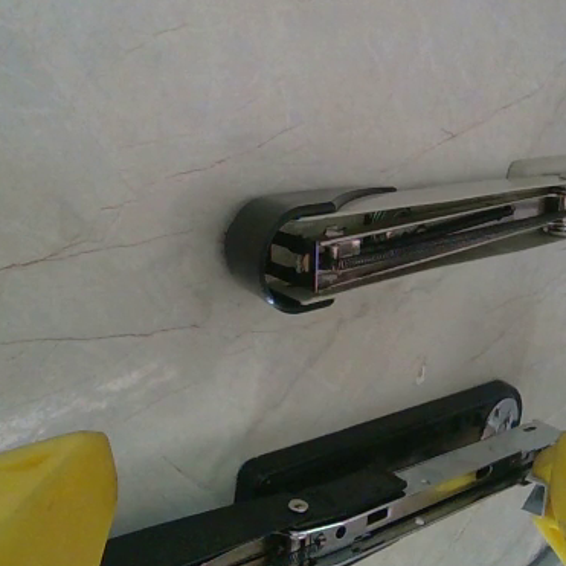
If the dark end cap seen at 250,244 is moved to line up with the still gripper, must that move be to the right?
Yes.
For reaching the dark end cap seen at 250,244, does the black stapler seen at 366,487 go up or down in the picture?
Up.
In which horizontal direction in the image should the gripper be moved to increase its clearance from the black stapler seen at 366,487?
Left.
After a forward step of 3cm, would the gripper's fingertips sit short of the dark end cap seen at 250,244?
Yes.
